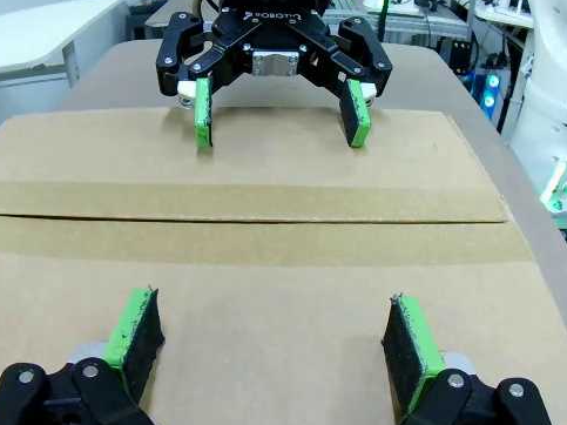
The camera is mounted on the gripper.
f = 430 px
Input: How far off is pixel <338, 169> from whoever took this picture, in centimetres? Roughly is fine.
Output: 22 cm
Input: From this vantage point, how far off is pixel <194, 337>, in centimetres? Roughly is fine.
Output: 14 cm
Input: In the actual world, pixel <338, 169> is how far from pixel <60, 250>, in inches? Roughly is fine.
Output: 6 in
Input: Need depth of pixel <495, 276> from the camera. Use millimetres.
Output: 167 mm
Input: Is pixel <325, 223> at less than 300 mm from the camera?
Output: yes
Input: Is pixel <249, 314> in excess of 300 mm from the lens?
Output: no
